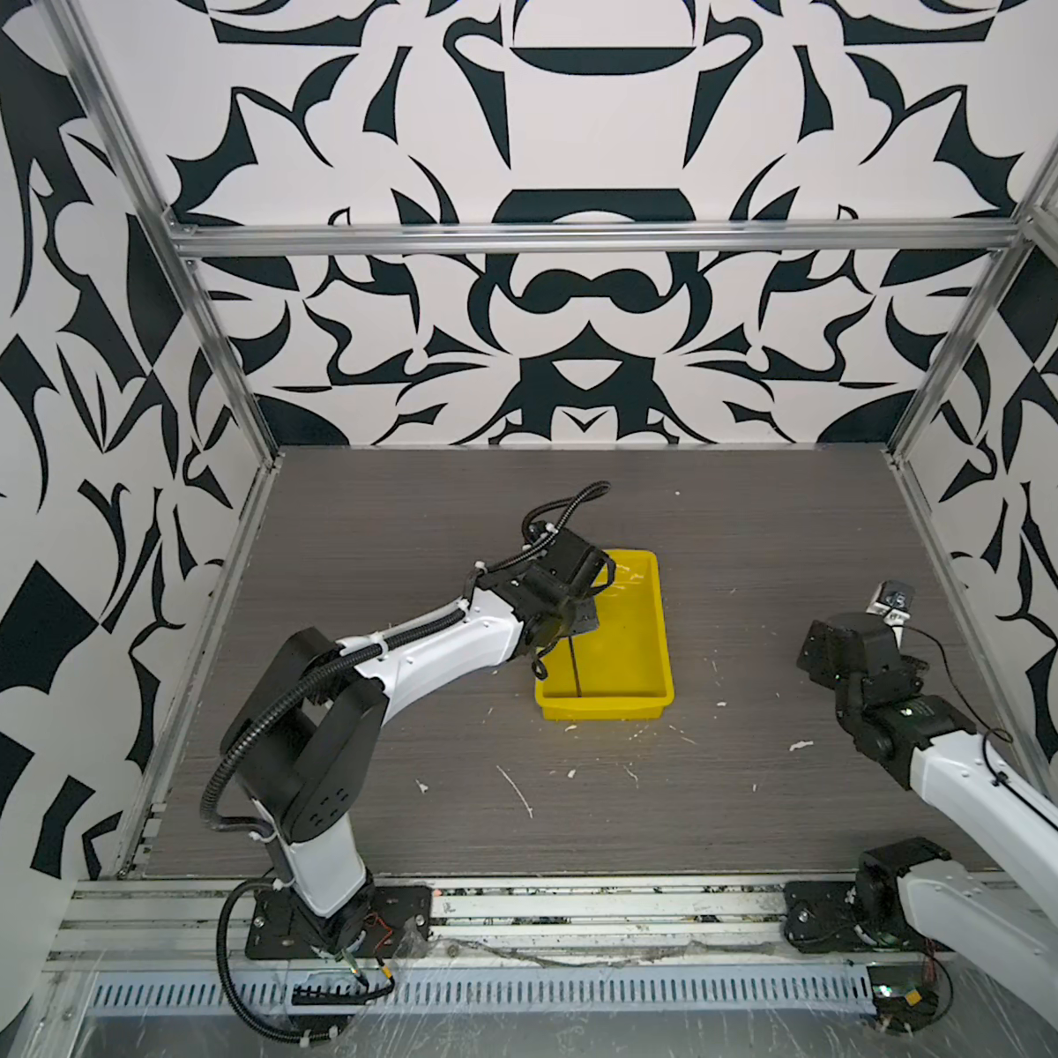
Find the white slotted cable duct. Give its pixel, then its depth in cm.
(678, 987), 71.6 cm
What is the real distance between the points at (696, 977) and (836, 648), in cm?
39.0
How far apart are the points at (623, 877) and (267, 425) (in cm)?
96.8
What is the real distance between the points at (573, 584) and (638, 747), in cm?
30.7
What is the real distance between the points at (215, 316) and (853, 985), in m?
1.234
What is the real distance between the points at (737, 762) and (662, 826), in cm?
13.1
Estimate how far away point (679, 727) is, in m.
0.904
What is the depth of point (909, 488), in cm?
124.1
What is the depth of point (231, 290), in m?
1.026
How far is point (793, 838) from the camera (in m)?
0.818
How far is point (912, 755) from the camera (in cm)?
58.4
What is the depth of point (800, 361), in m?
1.148
